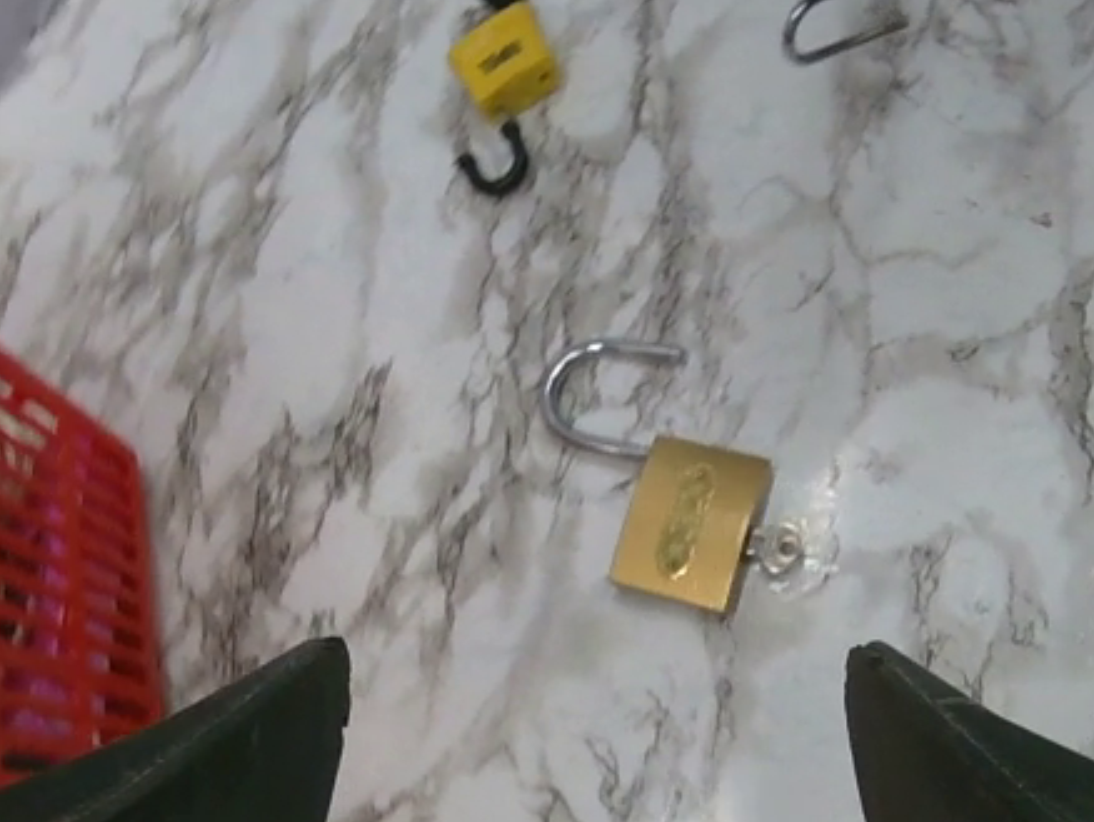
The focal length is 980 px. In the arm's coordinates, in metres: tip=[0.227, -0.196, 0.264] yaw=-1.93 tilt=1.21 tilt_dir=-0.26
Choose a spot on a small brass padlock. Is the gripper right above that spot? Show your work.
Small brass padlock: pixel (688, 540)
Going straight down, the gripper lands at: (787, 794)
Error right in the picture ≈ -0.033 m
Error up in the picture ≈ 0.099 m
Picture right, in the arm's axes = (cos(yaw), sin(yaw)) = (cos(-1.93), sin(-1.93)) = (-0.352, -0.936)
Picture up, in the arm's axes = (-sin(yaw), cos(yaw)) = (0.936, -0.352)
Move = error right · picture right + error up · picture up = -0.033 · (-0.352, -0.936) + 0.099 · (0.936, -0.352) = (0.104, -0.004) m
New position = tip + move = (0.227, -0.196) + (0.104, -0.004) = (0.331, -0.200) m
Distance to move = √(0.104² + (-0.004)²) = 0.104 m
Lined up (within 0.02 m)? 0.104 ≥ 0.02, so no
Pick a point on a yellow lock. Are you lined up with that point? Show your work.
Yellow lock: pixel (505, 66)
Going straight down, the gripper lands at: (787, 794)
Error right in the picture ≈ -0.112 m
Error up in the picture ≈ 0.340 m
Picture right, in the arm's axes = (cos(yaw), sin(yaw)) = (cos(-1.93), sin(-1.93)) = (-0.352, -0.936)
Picture up, in the arm's axes = (-sin(yaw), cos(yaw)) = (0.936, -0.352)
Move = error right · picture right + error up · picture up = -0.112 · (-0.352, -0.936) + 0.340 · (0.936, -0.352) = (0.358, -0.015) m
New position = tip + move = (0.227, -0.196) + (0.358, -0.015) = (0.585, -0.211) m
Distance to move = √(0.358² + (-0.015)²) = 0.358 m
Lined up (within 0.02 m)? 0.358 ≥ 0.02, so no
